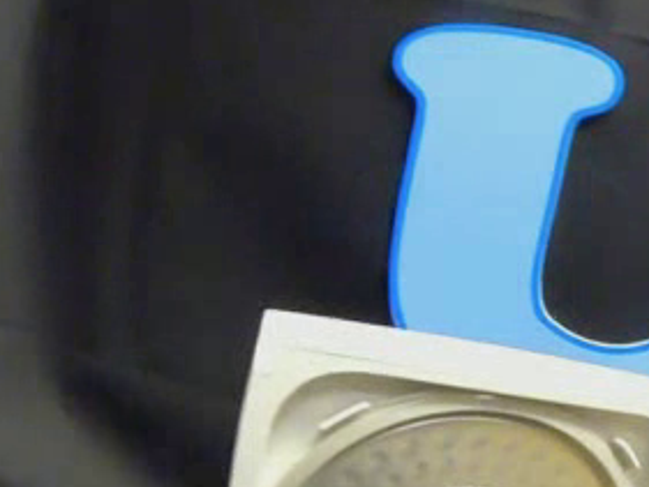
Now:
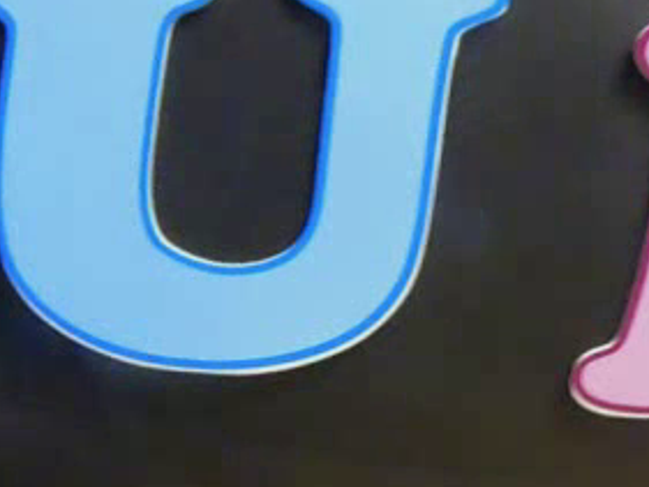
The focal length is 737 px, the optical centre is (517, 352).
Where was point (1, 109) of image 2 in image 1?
[407, 176]
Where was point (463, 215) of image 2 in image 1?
out of view
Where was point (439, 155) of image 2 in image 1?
out of view
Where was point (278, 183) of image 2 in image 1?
out of view
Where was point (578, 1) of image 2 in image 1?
out of view
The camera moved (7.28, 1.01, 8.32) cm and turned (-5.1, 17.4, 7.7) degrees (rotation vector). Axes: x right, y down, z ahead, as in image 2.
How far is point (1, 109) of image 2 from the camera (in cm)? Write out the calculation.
Same point in image 1: (407, 176)
Lens distortion: too large to triangulate
Depth ~ 35.9 cm
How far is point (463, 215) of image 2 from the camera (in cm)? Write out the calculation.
Same point in image 1: out of view, so can't triangulate
Depth ~ 44.0 cm
